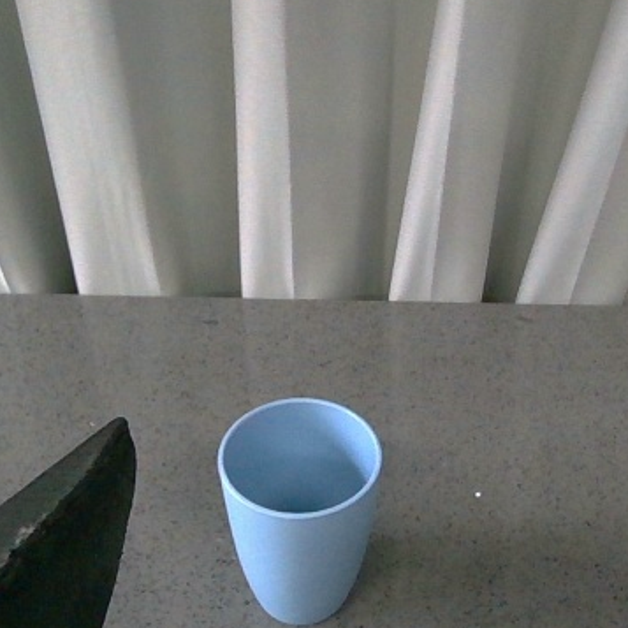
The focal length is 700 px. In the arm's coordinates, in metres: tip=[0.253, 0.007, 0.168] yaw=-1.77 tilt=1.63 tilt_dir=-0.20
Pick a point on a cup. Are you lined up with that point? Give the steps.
Cup: pixel (298, 458)
Where the gripper would land if lowered straight down: below the picture
Error right in the picture ≈ -0.034 m
Error up in the picture ≈ 0.226 m
Picture right, in the arm's axes = (cos(yaw), sin(yaw)) = (cos(-1.77), sin(-1.77)) = (-0.198, -0.980)
Picture up, in the arm's axes = (-sin(yaw), cos(yaw)) = (0.980, -0.198)
Move = error right × picture right + error up × picture up = -0.034 × (-0.198, -0.980) + 0.226 × (0.980, -0.198) = (0.228, -0.011) m
Goal = tip + move = (0.253, 0.007) + (0.228, -0.011) = (0.481, -0.004) m
Distance to move = √(0.228² + (-0.011)²) = 0.228 m
Lined up (within 0.02 m)? 0.228 ≥ 0.02, so no
